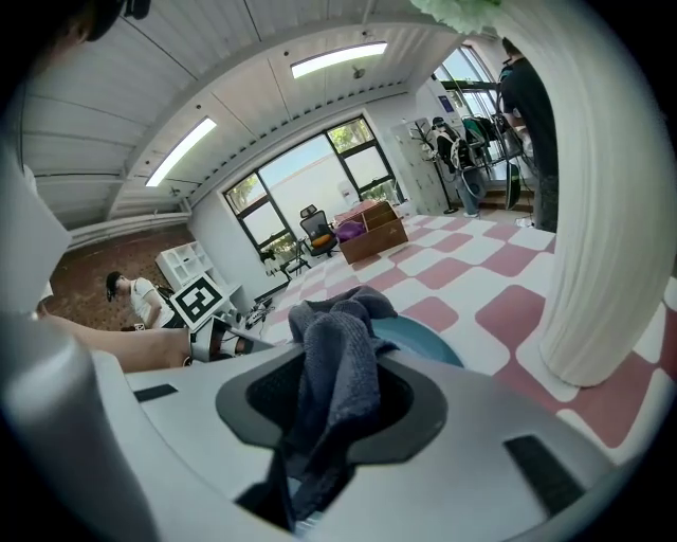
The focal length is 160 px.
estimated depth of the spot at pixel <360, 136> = 9.2 feet.
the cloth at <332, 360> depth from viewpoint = 0.3 feet.
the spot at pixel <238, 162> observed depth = 8.4 feet.
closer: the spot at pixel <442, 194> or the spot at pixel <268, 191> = The spot at pixel <442, 194>.
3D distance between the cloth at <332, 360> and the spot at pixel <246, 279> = 12.5 feet.
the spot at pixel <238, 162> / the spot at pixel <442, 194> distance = 13.0 feet.
